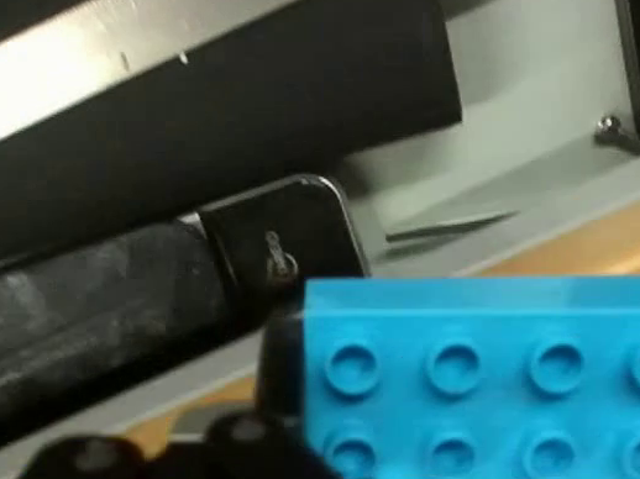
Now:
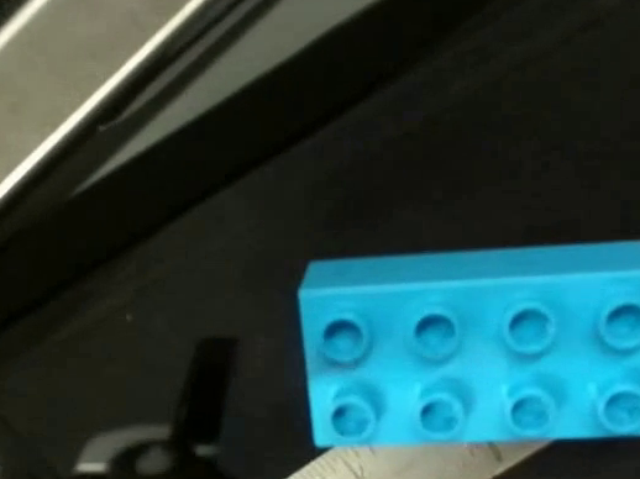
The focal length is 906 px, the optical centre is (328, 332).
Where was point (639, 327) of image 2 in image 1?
moved
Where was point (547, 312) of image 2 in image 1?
moved
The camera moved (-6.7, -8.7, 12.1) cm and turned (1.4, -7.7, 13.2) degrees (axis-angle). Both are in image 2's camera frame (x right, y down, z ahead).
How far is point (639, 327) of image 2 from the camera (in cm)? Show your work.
Match in image 1: it moved, so can't triangulate
Depth ~ 14.9 cm
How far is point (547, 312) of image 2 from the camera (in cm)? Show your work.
Match in image 1: it moved, so can't triangulate
Depth ~ 14.8 cm
